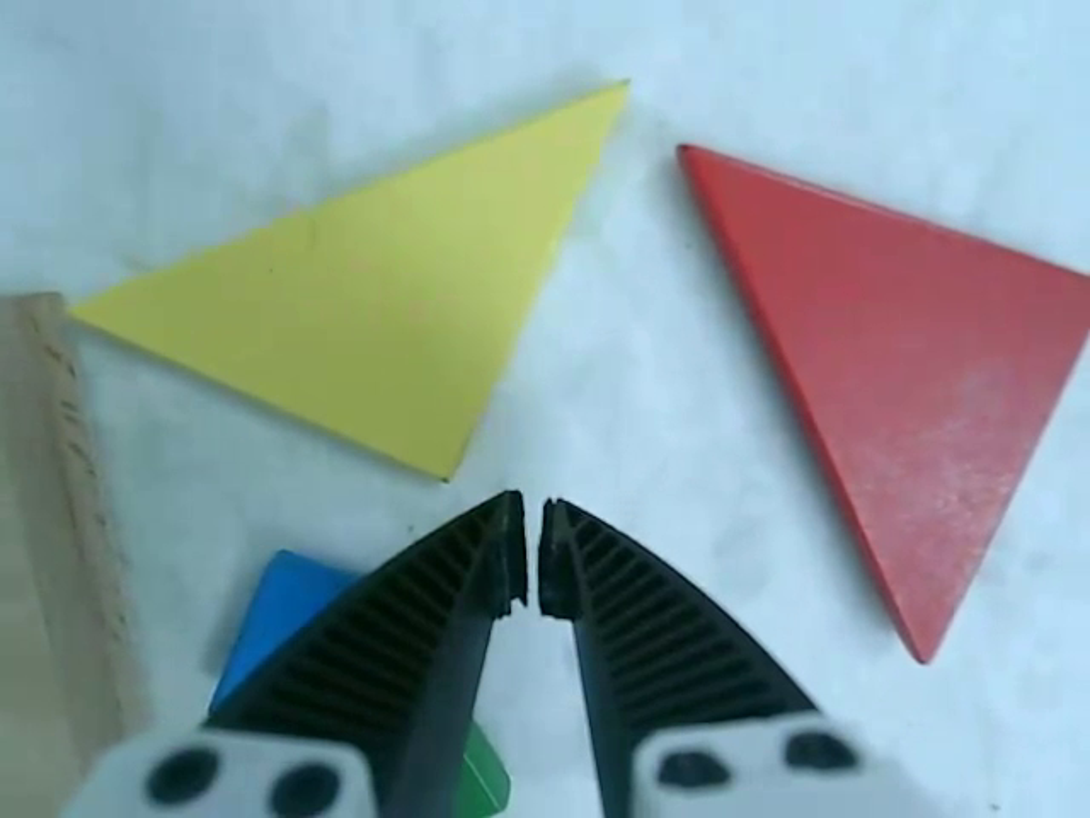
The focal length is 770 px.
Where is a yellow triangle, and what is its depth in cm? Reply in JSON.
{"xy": [373, 324], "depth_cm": 13.1}
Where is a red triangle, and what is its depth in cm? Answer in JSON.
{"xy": [905, 360], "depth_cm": 12.3}
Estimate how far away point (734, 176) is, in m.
0.117
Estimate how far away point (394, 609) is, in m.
0.100
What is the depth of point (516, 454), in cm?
13.8
